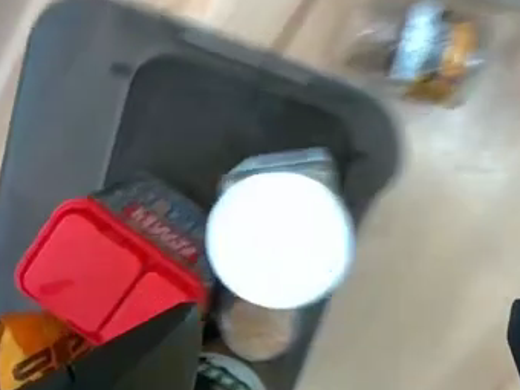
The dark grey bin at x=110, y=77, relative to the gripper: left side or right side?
For the dark grey bin at x=110, y=77, it's left.
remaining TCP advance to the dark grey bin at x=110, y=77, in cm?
The dark grey bin at x=110, y=77: 16.4 centimeters.
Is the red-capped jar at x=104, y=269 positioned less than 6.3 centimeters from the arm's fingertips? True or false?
false
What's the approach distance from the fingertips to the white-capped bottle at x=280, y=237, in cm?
The white-capped bottle at x=280, y=237: 4.9 centimeters.
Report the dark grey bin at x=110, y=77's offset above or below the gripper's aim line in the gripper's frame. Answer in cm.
The gripper should go 4.5 centimeters up.
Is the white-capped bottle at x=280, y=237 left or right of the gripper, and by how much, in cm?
About 2.0 centimeters to the left, I think.
